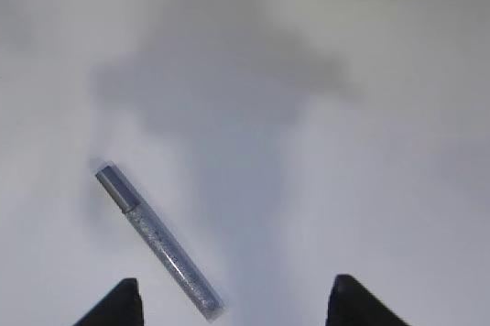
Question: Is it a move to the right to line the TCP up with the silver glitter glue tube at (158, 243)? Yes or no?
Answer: No

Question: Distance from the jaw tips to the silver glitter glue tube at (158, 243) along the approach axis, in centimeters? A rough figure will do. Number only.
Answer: 16

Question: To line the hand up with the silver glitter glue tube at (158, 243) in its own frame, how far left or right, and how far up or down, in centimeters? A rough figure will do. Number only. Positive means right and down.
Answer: -5, 8

